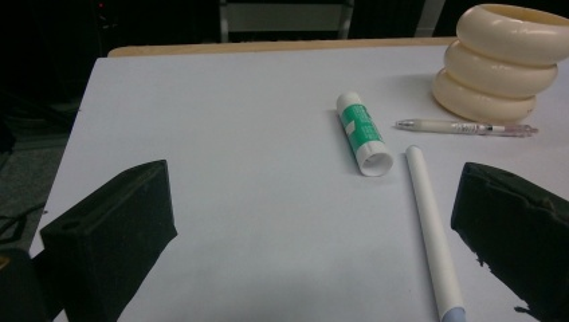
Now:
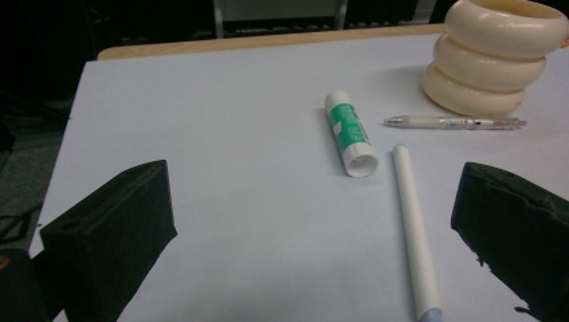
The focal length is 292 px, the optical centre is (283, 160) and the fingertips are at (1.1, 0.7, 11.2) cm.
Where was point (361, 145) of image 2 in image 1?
[376, 143]
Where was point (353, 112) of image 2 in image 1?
[366, 112]
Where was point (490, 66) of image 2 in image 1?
[502, 72]
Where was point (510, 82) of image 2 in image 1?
[522, 88]
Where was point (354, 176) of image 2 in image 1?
[368, 175]
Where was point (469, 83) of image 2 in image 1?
[480, 89]
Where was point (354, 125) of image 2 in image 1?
[368, 124]
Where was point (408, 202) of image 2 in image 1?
[424, 202]
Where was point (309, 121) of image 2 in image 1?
[320, 122]
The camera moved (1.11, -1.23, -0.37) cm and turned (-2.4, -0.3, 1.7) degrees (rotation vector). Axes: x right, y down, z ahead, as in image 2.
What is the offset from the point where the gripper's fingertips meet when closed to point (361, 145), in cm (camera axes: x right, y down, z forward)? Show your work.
Same point in image 1: (376, 143)
Lens distortion: small
Without the rotation = (376, 143) rotated by (2.4, 0.3, -1.7) degrees = (377, 128)
Parallax in y = 128 - 145 = -17 px
Pixels from centre = 128 - 160 = -32 px
Depth = (focal length × move down - pixels from centre × move ahead) / parallax = (292 × (-1.23) - (-32) × (-0.37)) / (-17) = (-359.16 - 11.84) / (-17) = -371 / (-17) = 21.8 cm
Right of the camera = (x - centre x) × depth / focal length = (361 - 283) × 21.8 / 292 = 5.8 cm
Down from the camera = (y - centre y) × depth / focal length = (145 - 160) × 21.8 / 292 = -1.1 cm
Offset = (right, down, depth) - fingertips = (5.8, -1.1, 21.8) - (1.1, 0.7, 11.2) = (4.7, -1.8, 10.6) cm
Is that point where the fingertips would close? no
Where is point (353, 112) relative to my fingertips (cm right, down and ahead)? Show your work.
Same point in image 1: (366, 112)
Lens distortion: small
Without the rotation = (366, 112) rotated by (2.4, 0.3, -1.7) degrees = (367, 97)
Parallax in y = 97 - 112 = -15 px
Pixels from centre = 97 - 160 = -63 px
Depth = (focal length × move down - pixels from centre × move ahead) / parallax = (292 × (-1.23) - (-63) × (-0.37)) / (-15) = (-359.16 - 23.31) / (-15) = -382.47 / (-15) = 25.5 cm
Right of the camera = (x - centre x) × depth / focal length = (353 - 283) × 25.5 / 292 = 6.1 cm
Down from the camera = (y - centre y) × depth / focal length = (112 - 160) × 25.5 / 292 = -4.2 cm
Offset = (right, down, depth) - fingertips = (6.1, -4.2, 25.5) - (1.1, 0.7, 11.2) = (5.0, -4.9, 14.3) cm
Is that point where the fingertips would close? no
